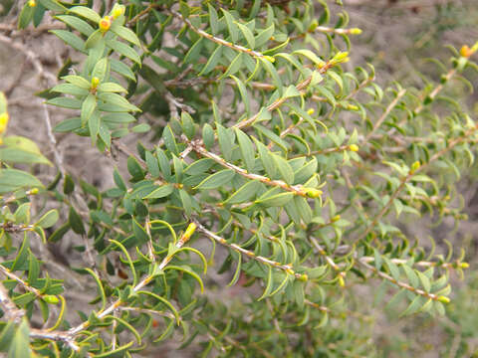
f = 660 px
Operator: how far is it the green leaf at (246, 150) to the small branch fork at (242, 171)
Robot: 0.009 metres
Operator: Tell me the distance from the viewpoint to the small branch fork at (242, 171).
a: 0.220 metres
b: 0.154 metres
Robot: a
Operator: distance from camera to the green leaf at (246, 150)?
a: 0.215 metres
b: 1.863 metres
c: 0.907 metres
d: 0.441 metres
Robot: a
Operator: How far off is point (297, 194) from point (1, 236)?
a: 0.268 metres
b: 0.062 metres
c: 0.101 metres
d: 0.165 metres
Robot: c
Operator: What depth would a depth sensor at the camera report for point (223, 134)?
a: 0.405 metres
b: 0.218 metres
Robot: b
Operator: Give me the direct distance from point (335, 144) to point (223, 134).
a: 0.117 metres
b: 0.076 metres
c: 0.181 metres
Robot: b
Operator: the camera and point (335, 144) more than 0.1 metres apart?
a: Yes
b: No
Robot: a
